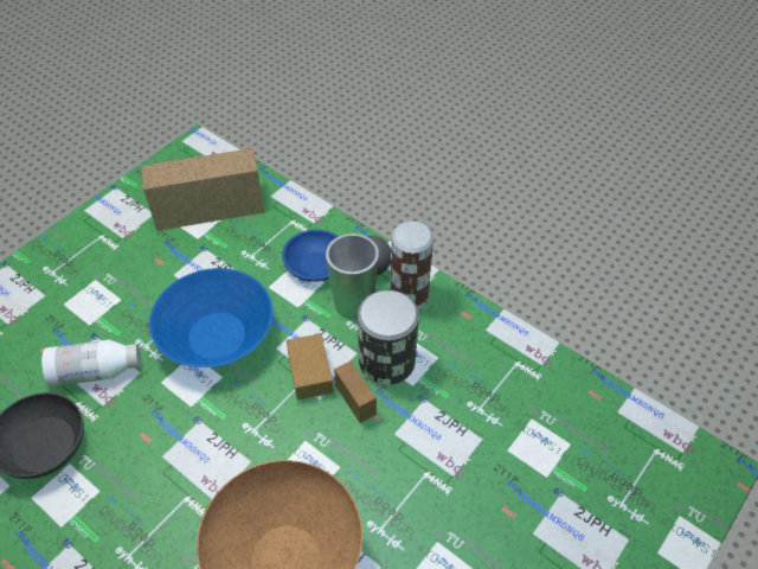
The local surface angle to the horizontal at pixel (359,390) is 1 deg.
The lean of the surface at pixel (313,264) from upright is 90 deg.
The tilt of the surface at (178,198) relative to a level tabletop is 90 deg.
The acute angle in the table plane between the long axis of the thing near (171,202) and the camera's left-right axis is 14 deg.
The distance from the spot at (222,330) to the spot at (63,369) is 20.3 centimeters.
